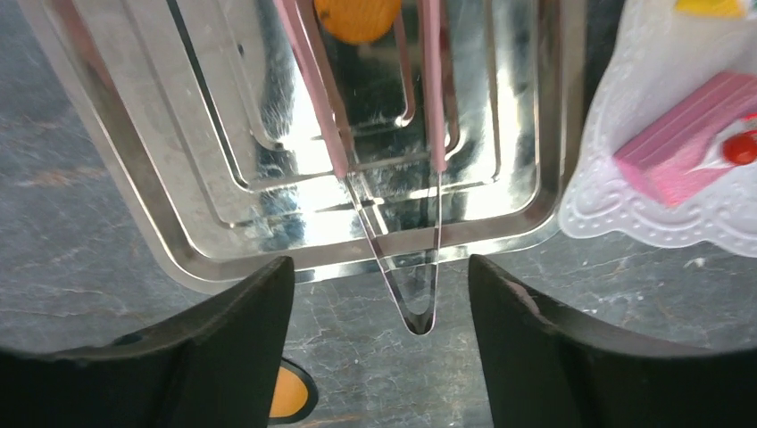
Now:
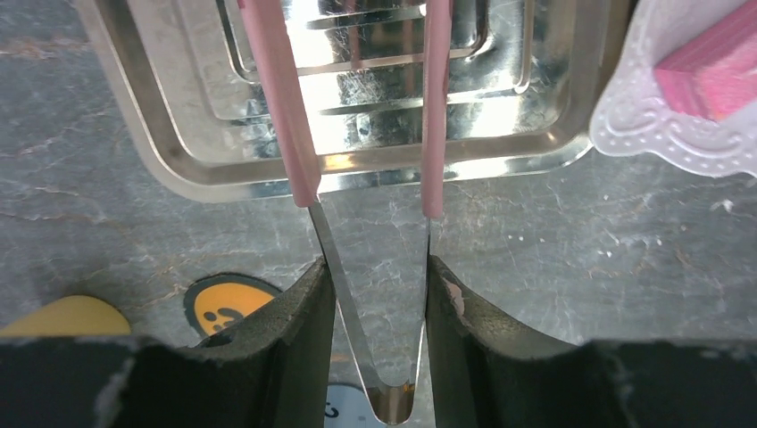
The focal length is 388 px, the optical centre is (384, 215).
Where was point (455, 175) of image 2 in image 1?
[443, 257]
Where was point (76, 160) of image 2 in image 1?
[99, 264]
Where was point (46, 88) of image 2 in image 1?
[71, 208]
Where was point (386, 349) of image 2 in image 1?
[394, 407]
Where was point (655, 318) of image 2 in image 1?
hidden
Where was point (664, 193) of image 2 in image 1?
[638, 255]
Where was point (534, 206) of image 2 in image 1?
[519, 275]
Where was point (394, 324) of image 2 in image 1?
[399, 384]
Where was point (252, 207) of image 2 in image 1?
hidden
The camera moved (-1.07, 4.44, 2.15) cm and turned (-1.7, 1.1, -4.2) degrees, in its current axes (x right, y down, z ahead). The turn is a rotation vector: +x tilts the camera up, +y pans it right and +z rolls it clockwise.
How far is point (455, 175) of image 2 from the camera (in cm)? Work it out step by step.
Match in image 1: (443, 257)
Lens distortion: small
Corrected for the turn = (443, 257) rotated by (1.7, -1.1, 4.2) degrees = (432, 249)
Shift in y = 249 - 175 = 74 px
Pixels from centre = 249 - 215 = 34 px
Depth = (focal length × move down - pixels from centre × move ahead) / shift = (388 × 4.44 - 34 × 2.15) / 74 = (1722.72 - 73.1) / 74 = 1649.62 / 74 = 22.3 cm
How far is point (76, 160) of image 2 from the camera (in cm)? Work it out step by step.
Match in image 1: (99, 264)
Lens distortion: small
Corrected for the turn = (99, 264) rotated by (1.7, -1.1, 4.2) degrees = (86, 231)
Shift in y = 231 - 160 = 71 px
Pixels from centre = 231 - 215 = 16 px
Depth = (focal length × move down - pixels from centre × move ahead) / shift = (388 × 4.44 - 16 × 2.15) / 71 = (1722.72 - 34.4) / 71 = 1688.32 / 71 = 23.8 cm
